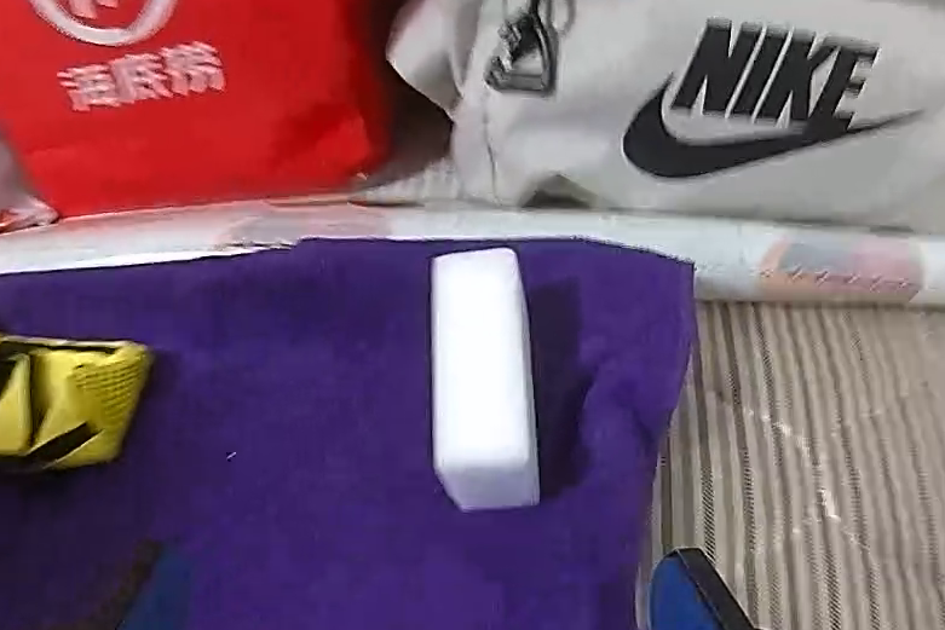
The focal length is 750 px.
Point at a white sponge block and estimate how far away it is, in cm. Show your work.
Position in the image: (482, 364)
Endpoints: (434, 383), (530, 376)
Size in the image = √((530 - 434)² + (383 - 376)²) = 96 px
Actual size ≈ 3.1 cm
Distance from the camera = focal length × actual size / size in the image = 750 × 3.1 / 96 = 24.2 cm
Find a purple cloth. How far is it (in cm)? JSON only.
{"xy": [368, 626], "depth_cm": 24.4}
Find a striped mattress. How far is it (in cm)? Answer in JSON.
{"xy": [926, 496], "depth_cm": 24.8}
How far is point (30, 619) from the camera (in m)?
0.254
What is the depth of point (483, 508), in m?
0.264
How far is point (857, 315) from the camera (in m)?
0.311
